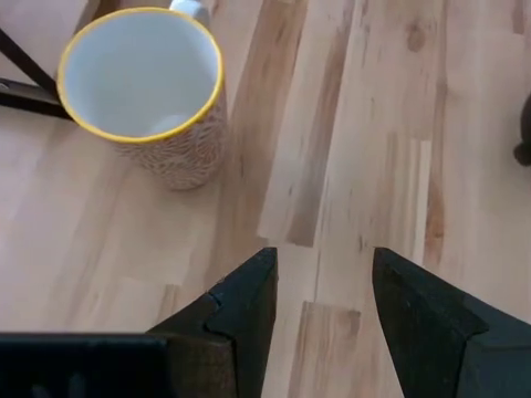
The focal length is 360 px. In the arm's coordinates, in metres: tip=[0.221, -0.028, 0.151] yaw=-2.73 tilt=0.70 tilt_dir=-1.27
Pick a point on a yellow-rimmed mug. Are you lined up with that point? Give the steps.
Yellow-rimmed mug: pixel (142, 88)
Going straight down, the gripper lands at: (293, 303)
Offset right in the picture ≈ -0.110 m
Offset up in the picture ≈ 0.138 m
Picture right, in the arm's axes = (cos(yaw), sin(yaw)) = (cos(-2.73), sin(-2.73)) = (-0.916, -0.400)
Picture up, in the arm's axes = (-sin(yaw), cos(yaw)) = (0.400, -0.916)
Move = offset right × picture right + offset up × picture up = -0.110 × (-0.916, -0.400) + 0.138 × (0.400, -0.916) = (0.156, -0.082) m
Goal = tip + move = (0.221, -0.028) + (0.156, -0.082) = (0.377, -0.110) m
Distance to move = √(0.156² + (-0.082)²) = 0.176 m
Lined up (within 0.02 m)? 0.176 ≥ 0.02, so no
